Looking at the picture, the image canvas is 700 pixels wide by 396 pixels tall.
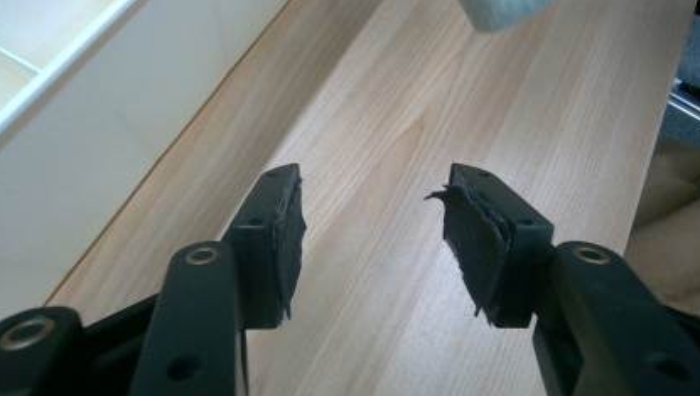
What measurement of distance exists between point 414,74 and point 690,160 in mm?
222

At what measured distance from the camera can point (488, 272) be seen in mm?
80

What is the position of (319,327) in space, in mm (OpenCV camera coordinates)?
(-13, 55, 156)

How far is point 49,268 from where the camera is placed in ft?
0.441

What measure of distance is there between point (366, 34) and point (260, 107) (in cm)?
7.5

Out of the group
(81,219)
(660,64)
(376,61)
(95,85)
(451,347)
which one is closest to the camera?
(95,85)

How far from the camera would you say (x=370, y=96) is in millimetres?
193

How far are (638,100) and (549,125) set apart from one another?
0.063 meters

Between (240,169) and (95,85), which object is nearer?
(95,85)

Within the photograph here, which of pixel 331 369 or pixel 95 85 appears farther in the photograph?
pixel 331 369

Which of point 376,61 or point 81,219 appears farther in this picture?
point 376,61

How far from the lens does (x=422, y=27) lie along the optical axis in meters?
0.212

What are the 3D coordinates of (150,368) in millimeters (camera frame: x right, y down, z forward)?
(-23, 20, 43)

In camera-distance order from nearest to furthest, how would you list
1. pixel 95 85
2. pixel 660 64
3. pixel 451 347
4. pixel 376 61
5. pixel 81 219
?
pixel 95 85
pixel 81 219
pixel 451 347
pixel 376 61
pixel 660 64

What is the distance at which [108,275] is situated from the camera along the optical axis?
0.153 metres

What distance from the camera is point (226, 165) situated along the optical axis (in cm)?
17.3

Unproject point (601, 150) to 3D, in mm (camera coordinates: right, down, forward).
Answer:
(137, -26, 199)

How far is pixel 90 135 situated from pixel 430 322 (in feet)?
0.488

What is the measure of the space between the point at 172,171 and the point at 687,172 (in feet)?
1.074

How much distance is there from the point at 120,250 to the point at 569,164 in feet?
0.730

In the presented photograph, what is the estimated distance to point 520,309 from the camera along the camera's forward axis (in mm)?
79

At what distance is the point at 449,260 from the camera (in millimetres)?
171

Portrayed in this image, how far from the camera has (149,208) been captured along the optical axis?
0.535ft
